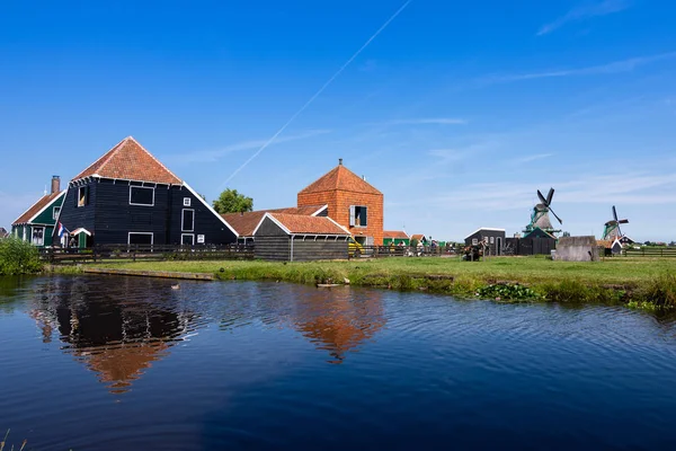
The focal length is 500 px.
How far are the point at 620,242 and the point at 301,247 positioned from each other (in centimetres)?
5922

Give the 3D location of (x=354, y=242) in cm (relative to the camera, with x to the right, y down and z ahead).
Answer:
(149, 159, 4528)

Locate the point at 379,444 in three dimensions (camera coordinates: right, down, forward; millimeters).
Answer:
(465, 2480, 5621)

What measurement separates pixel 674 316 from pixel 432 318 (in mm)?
7016

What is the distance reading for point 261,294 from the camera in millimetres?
18672

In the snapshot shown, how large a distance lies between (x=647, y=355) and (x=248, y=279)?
1918 centimetres

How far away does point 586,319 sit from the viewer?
1354 centimetres

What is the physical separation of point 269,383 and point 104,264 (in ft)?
98.5

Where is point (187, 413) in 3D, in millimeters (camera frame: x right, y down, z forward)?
(-1957, 2441, 6465)

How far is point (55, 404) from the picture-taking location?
676 cm

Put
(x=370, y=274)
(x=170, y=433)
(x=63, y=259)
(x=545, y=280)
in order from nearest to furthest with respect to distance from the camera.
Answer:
(x=170, y=433)
(x=545, y=280)
(x=370, y=274)
(x=63, y=259)

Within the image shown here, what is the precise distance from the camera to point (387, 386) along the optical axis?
7.72 m

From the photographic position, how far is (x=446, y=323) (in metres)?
13.0

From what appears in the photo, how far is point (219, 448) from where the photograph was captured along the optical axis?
5492mm

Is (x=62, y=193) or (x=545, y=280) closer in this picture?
(x=545, y=280)

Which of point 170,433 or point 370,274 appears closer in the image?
point 170,433

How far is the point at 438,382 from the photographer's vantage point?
7.93 meters

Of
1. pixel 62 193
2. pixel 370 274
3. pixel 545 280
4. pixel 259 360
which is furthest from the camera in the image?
pixel 62 193

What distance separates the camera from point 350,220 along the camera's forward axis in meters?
47.2

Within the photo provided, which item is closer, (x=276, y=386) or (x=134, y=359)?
(x=276, y=386)

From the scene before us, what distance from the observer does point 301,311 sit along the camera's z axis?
14680mm

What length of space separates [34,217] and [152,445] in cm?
4968

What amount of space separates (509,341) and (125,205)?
119 ft
